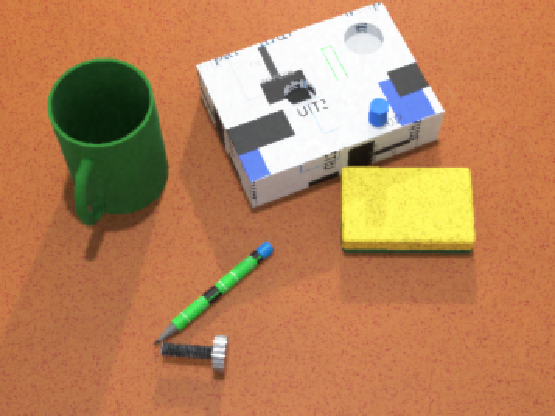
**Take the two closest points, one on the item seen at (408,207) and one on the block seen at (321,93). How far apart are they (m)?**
0.005 m

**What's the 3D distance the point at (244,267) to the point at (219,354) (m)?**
0.086 m

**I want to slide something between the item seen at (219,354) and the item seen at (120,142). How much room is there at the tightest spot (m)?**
0.114 m

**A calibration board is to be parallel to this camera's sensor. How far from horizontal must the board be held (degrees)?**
28°

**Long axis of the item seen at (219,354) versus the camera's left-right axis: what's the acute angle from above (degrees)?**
5°

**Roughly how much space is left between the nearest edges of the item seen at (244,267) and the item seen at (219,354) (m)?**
0.008 m

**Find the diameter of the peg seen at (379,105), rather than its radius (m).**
0.016 m

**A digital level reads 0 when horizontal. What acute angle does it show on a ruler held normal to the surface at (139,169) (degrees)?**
0°

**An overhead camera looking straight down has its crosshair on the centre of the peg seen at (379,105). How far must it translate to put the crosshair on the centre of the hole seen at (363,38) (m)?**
0.085 m

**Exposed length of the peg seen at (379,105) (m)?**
0.021 m

